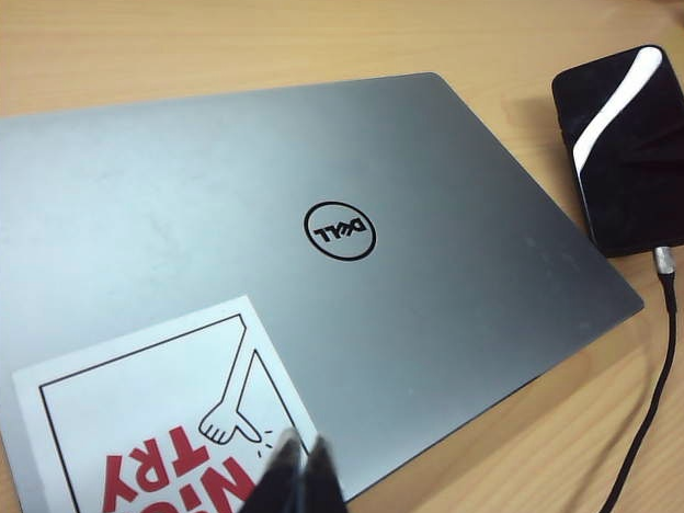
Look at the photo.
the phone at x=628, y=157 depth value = 346 mm
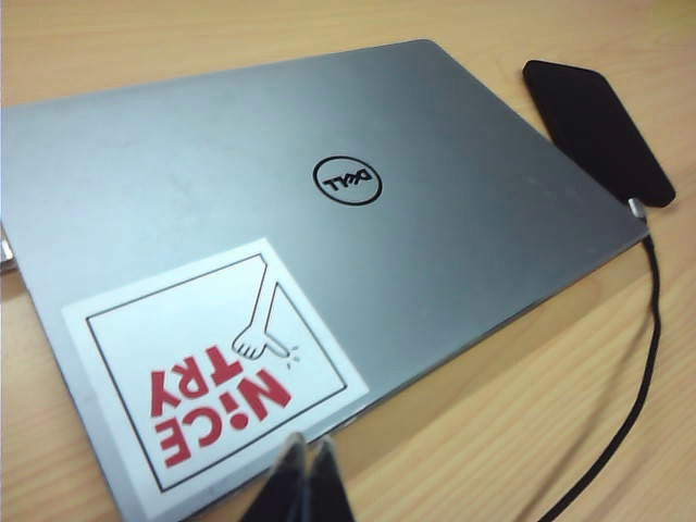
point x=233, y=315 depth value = 212 mm
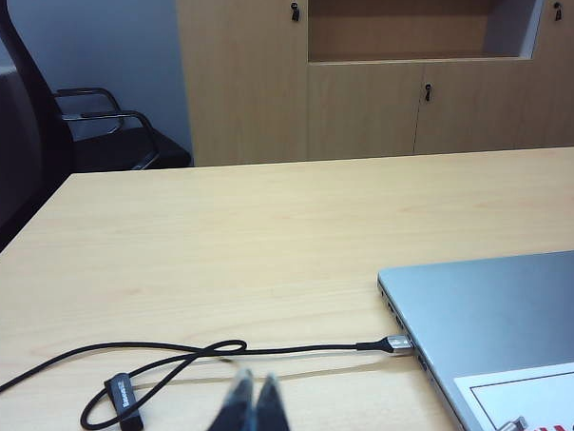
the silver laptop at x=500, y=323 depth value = 323 mm
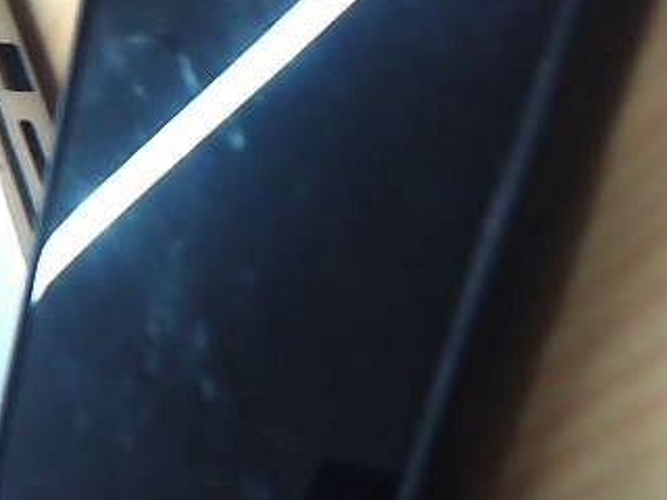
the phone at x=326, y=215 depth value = 101 mm
